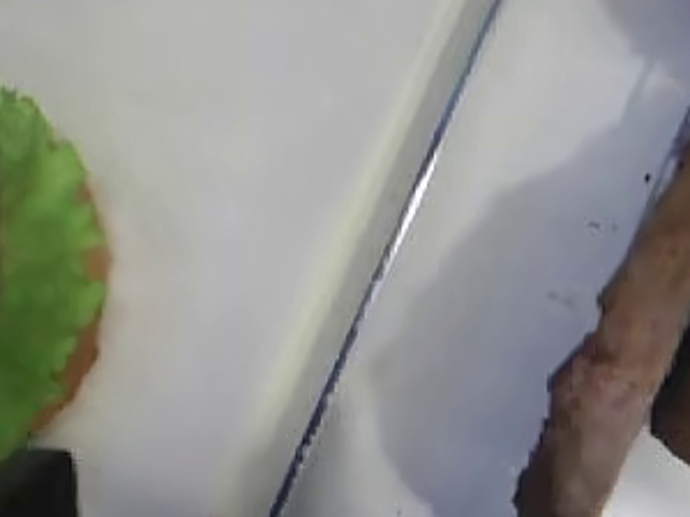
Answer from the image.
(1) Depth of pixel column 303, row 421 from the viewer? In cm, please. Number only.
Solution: 28.2
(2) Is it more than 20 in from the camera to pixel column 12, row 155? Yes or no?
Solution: No.
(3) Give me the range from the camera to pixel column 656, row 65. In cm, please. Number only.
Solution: 27.5
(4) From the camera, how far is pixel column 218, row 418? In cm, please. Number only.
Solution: 28.6
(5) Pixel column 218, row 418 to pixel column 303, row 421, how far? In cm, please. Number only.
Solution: 2.2
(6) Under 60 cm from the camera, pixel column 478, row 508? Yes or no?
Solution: Yes.
